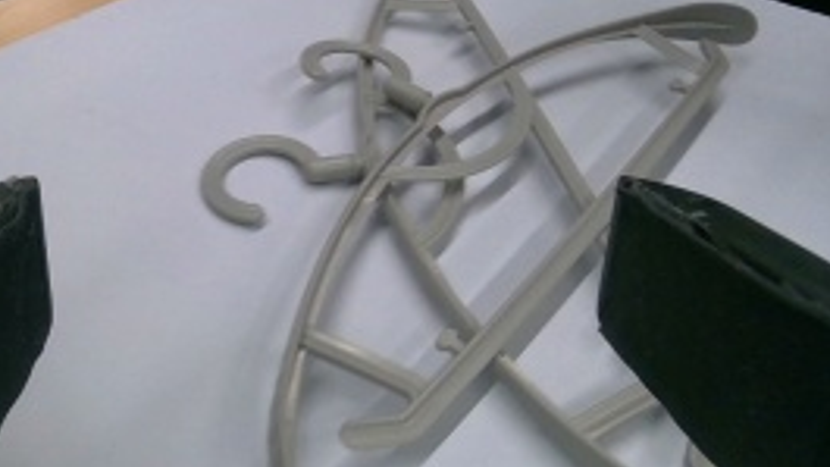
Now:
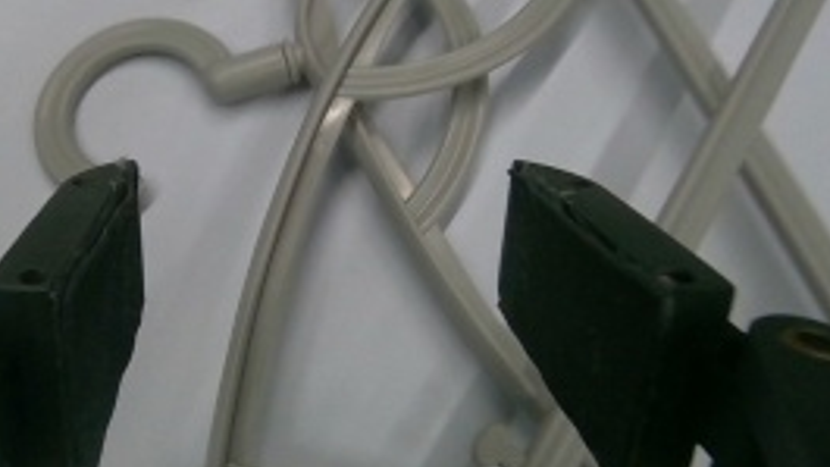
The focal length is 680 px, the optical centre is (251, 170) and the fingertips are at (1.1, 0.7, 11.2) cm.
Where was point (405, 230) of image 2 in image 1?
[411, 252]
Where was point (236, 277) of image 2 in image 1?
[308, 267]
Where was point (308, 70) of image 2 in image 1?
[363, 170]
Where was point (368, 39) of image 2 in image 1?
[398, 154]
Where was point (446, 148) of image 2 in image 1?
[438, 220]
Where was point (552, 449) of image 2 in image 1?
[479, 342]
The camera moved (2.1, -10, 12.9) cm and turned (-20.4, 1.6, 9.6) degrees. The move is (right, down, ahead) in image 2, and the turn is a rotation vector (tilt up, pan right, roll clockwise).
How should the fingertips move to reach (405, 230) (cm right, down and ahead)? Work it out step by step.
Match in image 1: (411, 252)
Lens distortion: small
Corrected for the turn = (411, 252) rotated by (20.4, -1.6, -9.6) degrees = (386, -20)
Parallax in y = -20 - 230 = -250 px
Pixels from centre = -20 - 170 = -190 px
Depth = (focal length * move down - pixels from centre * move ahead) / parallax = (680 * (-10) - (-190) * 12.9) / (-250) = (-6800 - (-2451)) / (-250) = -4349 / (-250) = 17.4 cm
Right of the camera = (x - centre x) * depth / focal length = (405 - 251) * 17.4 / 680 = 3.9 cm
Down from the camera = (y - centre y) * depth / focal length = (230 - 170) * 17.4 / 680 = 1.5 cm
Offset = (right, down, depth) - fingertips = (3.9, 1.5, 17.4) - (1.1, 0.7, 11.2) = (2.8, 0.8, 6.2) cm
Between the fingers? no
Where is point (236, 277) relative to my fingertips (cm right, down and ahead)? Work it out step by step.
Match in image 1: (308, 267)
Lens distortion: small
Corrected for the turn = (308, 267) rotated by (20.4, -1.6, -9.6) degrees = (284, 14)
Parallax in y = 14 - 277 = -263 px
Pixels from centre = 14 - 170 = -156 px
Depth = (focal length * move down - pixels from centre * move ahead) / parallax = (680 * (-10) - (-156) * 12.9) / (-263) = (-6800 - (-2012.4)) / (-263) = -4787.6 / (-263) = 18.2 cm
Right of the camera = (x - centre x) * depth / focal length = (236 - 251) * 18.2 / 680 = -0.4 cm
Down from the camera = (y - centre y) * depth / focal length = (277 - 170) * 18.2 / 680 = 2.9 cm
Offset = (right, down, depth) - fingertips = (-0.4, 2.9, 18.2) - (1.1, 0.7, 11.2) = (-1.5, 2.2, 7.0) cm
Between the fingers? no
